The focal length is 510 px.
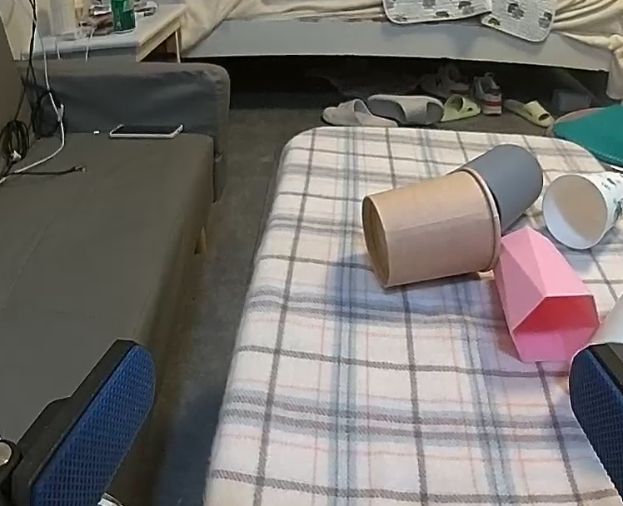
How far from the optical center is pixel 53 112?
109.0 centimetres

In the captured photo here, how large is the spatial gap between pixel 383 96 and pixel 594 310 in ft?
5.386

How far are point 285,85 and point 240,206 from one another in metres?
0.939

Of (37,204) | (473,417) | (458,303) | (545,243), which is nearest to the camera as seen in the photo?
(473,417)

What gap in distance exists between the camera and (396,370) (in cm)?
33.8

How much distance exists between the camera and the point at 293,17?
1682 millimetres

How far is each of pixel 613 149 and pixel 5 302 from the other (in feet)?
3.181

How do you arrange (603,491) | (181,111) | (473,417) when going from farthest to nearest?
(181,111)
(473,417)
(603,491)

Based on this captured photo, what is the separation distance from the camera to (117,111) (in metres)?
1.109

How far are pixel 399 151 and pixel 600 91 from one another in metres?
1.766

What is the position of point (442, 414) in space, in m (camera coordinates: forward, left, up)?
(0.307, -0.081, -0.104)

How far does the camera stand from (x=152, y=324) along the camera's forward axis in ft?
2.277

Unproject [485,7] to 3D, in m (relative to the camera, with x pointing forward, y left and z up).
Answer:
(1.562, -0.596, 0.852)

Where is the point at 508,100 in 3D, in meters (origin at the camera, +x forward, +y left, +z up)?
(1.971, -0.824, 0.635)

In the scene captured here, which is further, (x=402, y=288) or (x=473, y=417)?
(x=402, y=288)

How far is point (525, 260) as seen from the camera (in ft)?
1.126

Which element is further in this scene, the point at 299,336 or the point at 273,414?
the point at 299,336

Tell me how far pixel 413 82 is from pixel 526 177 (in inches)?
67.54

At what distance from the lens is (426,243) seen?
366 mm

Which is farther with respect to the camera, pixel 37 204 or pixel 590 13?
pixel 590 13

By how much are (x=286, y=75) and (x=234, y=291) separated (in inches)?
50.79

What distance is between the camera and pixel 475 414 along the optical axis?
0.305 meters

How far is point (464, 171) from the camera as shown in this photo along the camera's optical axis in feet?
1.291
